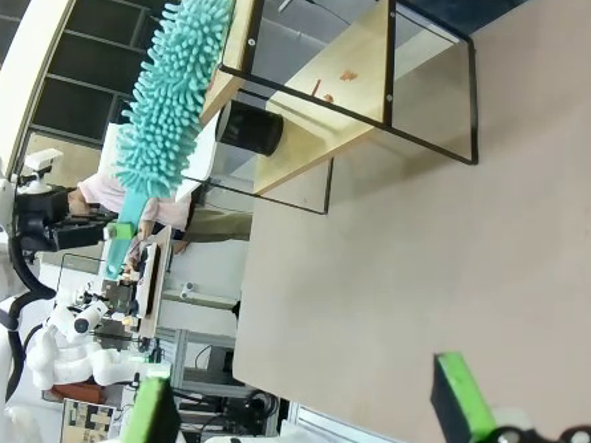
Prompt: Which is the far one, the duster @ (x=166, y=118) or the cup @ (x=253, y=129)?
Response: the cup

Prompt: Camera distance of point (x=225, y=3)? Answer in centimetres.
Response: 57.3 cm

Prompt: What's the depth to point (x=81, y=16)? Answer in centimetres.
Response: 539.3 cm

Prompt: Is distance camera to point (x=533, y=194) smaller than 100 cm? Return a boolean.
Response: true

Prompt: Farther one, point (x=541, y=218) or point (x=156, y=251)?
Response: point (x=156, y=251)

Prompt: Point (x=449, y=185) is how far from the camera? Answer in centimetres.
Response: 64.5 cm

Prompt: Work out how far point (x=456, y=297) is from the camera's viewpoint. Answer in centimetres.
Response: 58.8 cm

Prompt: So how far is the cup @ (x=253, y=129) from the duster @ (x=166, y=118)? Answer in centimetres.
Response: 24.7 cm

